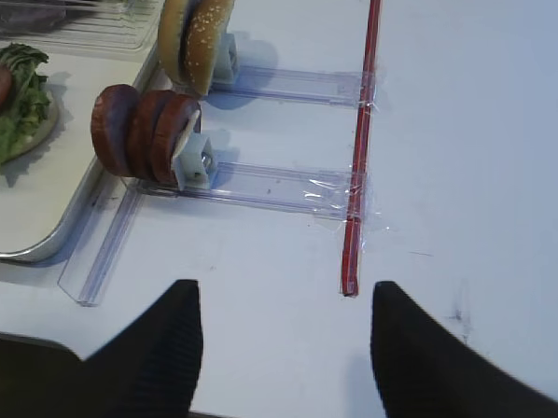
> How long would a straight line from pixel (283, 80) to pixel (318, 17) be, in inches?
~3.9 inches
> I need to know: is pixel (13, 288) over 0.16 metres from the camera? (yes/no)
yes
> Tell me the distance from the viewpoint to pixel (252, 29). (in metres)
~0.452 metres
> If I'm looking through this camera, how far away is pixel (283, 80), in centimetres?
~41.0 centimetres
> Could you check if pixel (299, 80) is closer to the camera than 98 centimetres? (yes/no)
yes
